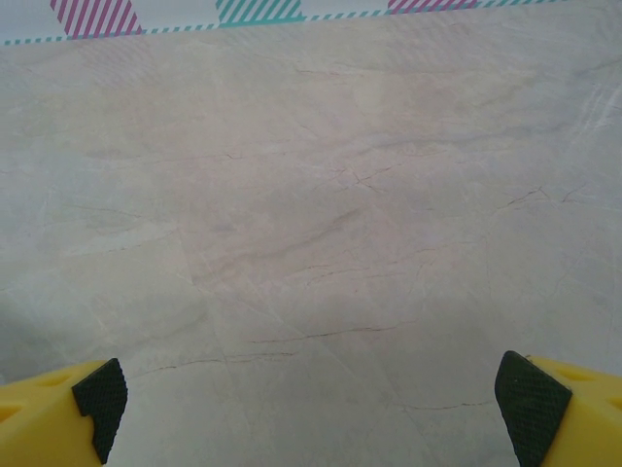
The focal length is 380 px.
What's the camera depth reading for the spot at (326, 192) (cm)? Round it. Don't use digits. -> Twenty-two centimetres.
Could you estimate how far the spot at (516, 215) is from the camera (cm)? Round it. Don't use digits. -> Twenty centimetres.
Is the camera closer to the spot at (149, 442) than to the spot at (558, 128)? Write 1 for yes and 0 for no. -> 1
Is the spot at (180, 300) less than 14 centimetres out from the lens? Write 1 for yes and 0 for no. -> 0
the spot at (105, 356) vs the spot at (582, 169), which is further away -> The spot at (582, 169).
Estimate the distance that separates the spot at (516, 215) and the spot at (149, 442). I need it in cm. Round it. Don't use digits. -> Twenty centimetres.
